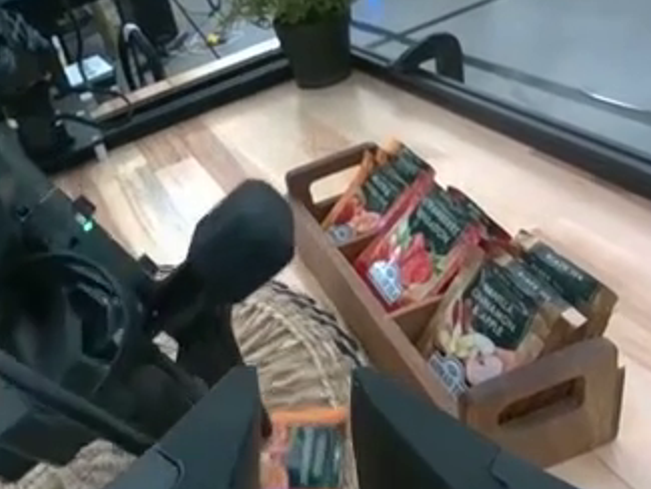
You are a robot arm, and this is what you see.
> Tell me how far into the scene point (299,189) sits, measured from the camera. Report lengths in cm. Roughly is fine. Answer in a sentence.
The distance between the lens and point (299,189) is 46 centimeters.
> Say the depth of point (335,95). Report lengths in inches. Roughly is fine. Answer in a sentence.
Relative to the camera, point (335,95) sits at a depth of 29 inches.
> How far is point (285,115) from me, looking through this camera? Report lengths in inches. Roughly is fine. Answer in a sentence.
The depth of point (285,115) is 28 inches.
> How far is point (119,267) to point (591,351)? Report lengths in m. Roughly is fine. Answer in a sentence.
The straight-line distance between point (119,267) and point (591,351) is 0.20 meters.
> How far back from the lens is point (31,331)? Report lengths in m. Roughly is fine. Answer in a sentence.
The estimated depth of point (31,331) from the camera is 0.24 meters.
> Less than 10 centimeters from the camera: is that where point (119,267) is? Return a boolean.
False
